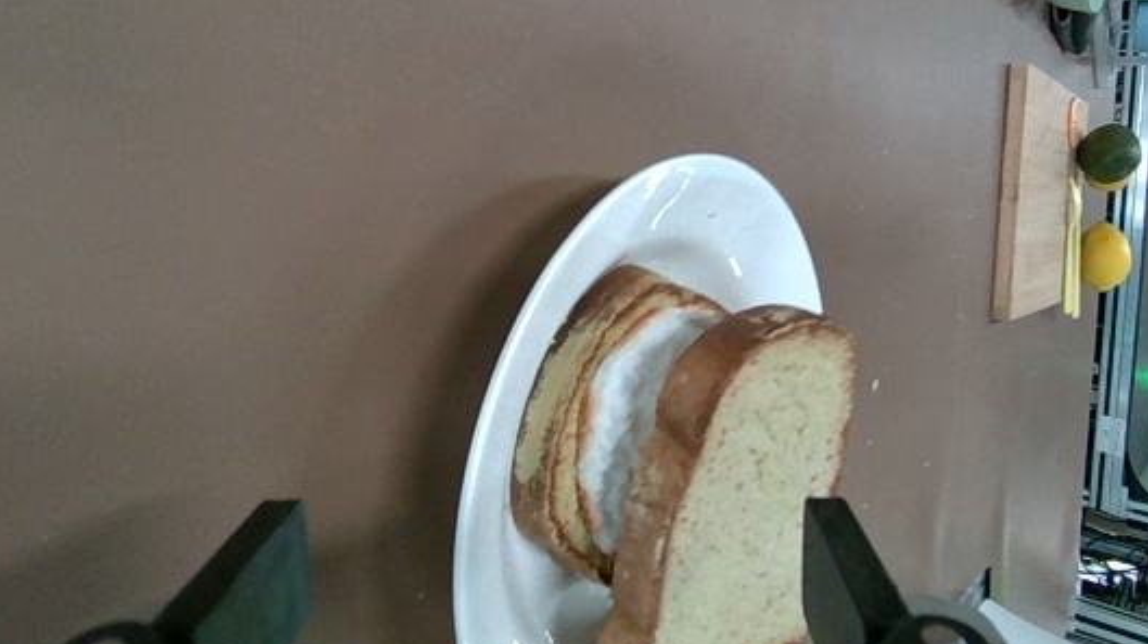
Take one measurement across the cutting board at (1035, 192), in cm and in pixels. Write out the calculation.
Physical size ≈ 23.4 cm
Opposite edges: (1027, 313), (1044, 75)
Apparent size = √((1044 − 1027)² + (313 − 75)²) = 239 px
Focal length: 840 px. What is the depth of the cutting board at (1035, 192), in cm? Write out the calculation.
Distance = focal length × physical size / apparent size = 840 × 23.4 / 239 = 82.2 cm
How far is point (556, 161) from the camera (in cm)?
28.6
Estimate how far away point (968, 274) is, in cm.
70.0
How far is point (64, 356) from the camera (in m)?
0.170
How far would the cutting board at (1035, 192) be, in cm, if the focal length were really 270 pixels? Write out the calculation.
Distance = focal length × physical size / apparent size = 270 × 23.4 / 239 = 26.4 cm
